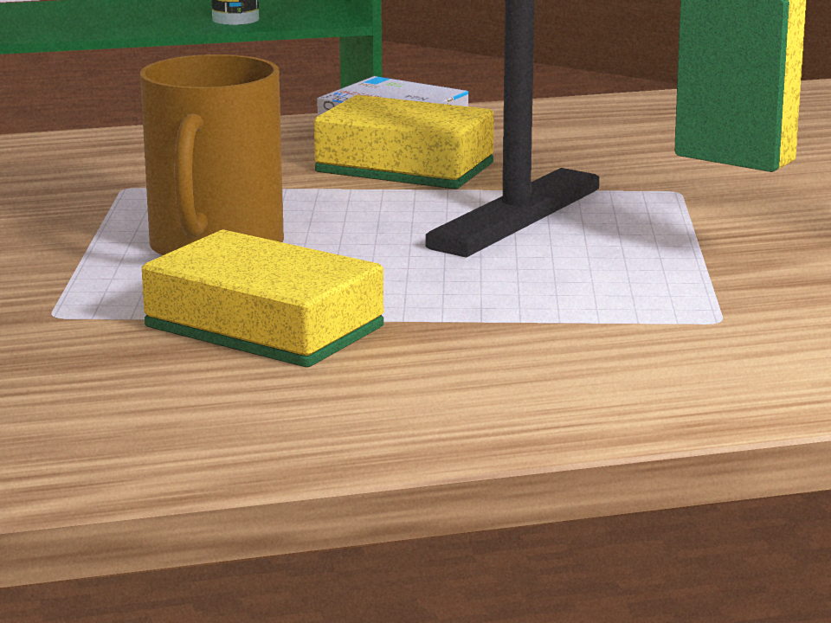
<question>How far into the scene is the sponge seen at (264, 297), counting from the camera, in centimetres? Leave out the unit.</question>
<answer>99.4</answer>
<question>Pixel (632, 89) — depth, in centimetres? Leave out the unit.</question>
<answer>461.0</answer>
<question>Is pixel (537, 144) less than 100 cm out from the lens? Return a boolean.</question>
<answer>false</answer>
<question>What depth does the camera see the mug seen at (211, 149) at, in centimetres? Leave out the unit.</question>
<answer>111.9</answer>
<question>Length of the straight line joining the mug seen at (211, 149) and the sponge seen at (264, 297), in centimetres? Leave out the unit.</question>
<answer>15.7</answer>
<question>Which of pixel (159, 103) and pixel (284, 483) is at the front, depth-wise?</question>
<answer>pixel (284, 483)</answer>
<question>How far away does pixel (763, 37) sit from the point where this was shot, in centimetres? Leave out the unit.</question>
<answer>105.6</answer>
